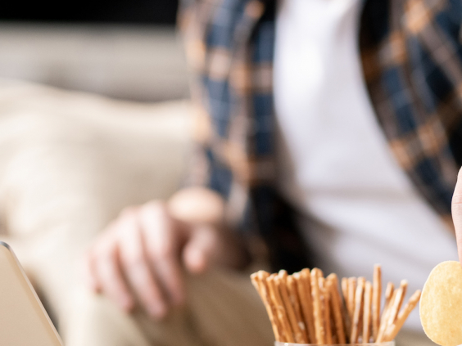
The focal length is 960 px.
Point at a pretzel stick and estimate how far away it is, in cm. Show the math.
Location: (376, 298)
Edge pixels: (374, 340), (378, 264)
Size in pixels = √((378 − 374)² + (340 − 264)²) = 76 px
Real size ≈ 5.0 cm
Distance from the camera = focal length × real size ÷ size in pixels = 960 × 5.0 ÷ 76 = 63.2 cm
